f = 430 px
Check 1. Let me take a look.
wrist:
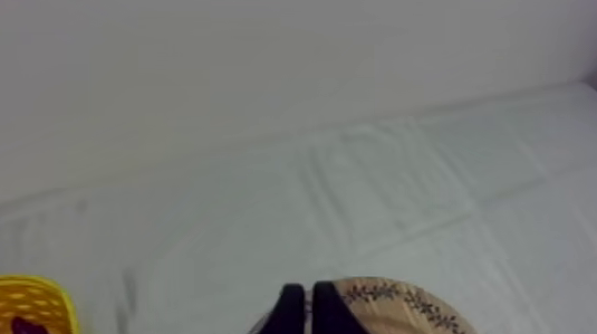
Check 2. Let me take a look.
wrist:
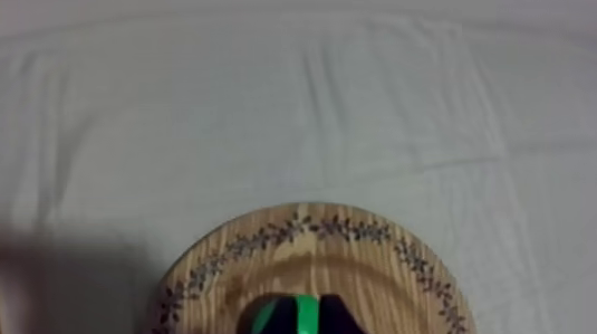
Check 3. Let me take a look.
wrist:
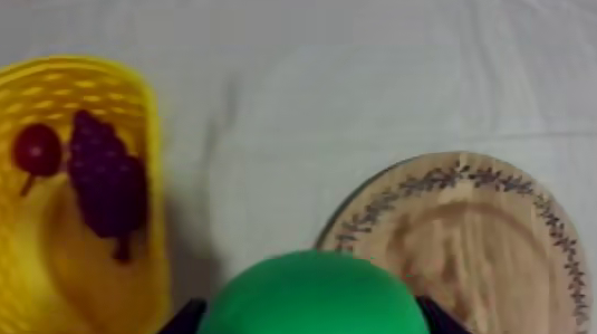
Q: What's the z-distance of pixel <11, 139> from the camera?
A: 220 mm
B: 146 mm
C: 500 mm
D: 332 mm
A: D
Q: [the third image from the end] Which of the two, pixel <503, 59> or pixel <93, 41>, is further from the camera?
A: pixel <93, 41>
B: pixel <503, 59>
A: B
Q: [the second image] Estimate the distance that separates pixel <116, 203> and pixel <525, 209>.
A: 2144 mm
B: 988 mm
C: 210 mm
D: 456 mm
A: D
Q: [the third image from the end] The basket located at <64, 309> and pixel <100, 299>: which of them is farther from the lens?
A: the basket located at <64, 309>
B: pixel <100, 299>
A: B
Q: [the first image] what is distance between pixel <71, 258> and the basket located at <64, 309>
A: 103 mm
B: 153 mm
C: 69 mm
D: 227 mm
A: B
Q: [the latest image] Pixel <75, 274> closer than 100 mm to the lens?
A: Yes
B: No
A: B
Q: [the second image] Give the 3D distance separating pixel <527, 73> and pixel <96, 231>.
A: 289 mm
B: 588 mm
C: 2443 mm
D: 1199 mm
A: B
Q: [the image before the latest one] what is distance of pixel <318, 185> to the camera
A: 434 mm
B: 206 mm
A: A
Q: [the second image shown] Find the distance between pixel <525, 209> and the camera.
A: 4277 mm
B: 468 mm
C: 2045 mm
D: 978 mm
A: B
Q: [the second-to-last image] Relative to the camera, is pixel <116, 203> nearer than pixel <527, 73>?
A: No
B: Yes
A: B
